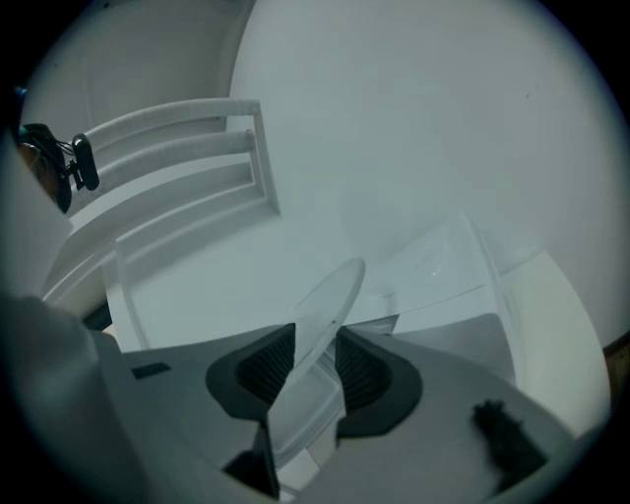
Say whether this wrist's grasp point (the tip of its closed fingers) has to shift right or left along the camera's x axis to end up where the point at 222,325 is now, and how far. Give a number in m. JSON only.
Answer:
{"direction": "left", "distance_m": 0.377}

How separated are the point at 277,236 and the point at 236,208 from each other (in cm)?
31.5

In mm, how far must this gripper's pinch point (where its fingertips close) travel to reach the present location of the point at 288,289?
615

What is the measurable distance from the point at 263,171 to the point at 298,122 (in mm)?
421

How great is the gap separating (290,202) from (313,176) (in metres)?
0.225

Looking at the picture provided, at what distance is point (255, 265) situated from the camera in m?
0.695

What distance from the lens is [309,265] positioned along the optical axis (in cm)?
79.8

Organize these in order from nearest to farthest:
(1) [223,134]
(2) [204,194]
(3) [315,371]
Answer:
(3) [315,371] → (1) [223,134] → (2) [204,194]

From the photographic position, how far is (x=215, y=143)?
0.595m

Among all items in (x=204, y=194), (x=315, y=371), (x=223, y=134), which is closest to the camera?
(x=315, y=371)

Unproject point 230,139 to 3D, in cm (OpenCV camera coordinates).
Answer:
(-47.6, -62.9, 64.1)

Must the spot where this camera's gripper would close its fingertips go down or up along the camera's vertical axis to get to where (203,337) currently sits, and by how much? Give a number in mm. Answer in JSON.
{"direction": "down", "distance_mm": 287}

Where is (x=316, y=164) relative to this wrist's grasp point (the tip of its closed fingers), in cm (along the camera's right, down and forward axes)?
(0.7, -38.9, 41.6)

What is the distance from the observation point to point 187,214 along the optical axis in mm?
680

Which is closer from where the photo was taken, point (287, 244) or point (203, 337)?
point (203, 337)

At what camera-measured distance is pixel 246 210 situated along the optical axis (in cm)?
83.4

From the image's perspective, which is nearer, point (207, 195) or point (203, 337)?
point (203, 337)

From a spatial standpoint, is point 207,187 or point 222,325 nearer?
point 222,325

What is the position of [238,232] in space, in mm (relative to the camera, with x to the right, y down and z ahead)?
(-419, -106, 745)

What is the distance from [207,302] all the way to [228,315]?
11.1cm

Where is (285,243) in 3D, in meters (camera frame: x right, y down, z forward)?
(-0.170, -0.049, 0.816)

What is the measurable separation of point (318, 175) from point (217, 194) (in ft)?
2.310

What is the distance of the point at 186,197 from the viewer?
2.331 ft

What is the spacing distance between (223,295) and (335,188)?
25.03 inches

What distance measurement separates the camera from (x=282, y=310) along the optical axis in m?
0.636

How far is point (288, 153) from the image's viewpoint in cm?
59.4

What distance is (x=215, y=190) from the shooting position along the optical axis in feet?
2.679
